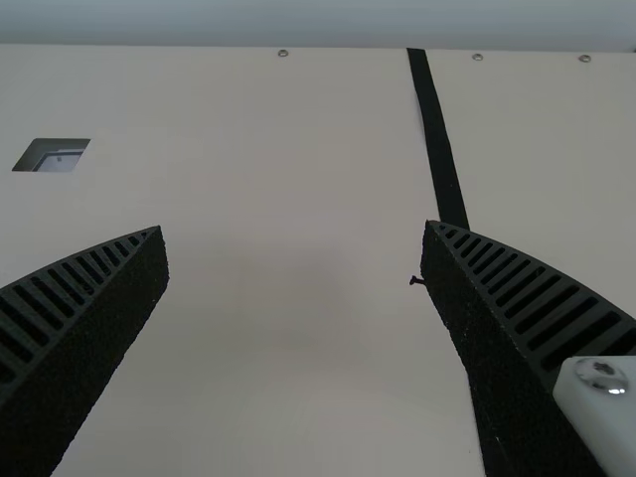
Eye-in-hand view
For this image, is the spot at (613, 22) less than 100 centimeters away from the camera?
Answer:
Yes
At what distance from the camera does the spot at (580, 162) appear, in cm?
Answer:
39.1
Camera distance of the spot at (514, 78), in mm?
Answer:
483
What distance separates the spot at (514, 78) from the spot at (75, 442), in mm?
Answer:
568
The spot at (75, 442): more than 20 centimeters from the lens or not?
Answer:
Yes
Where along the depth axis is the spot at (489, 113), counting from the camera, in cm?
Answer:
43.9
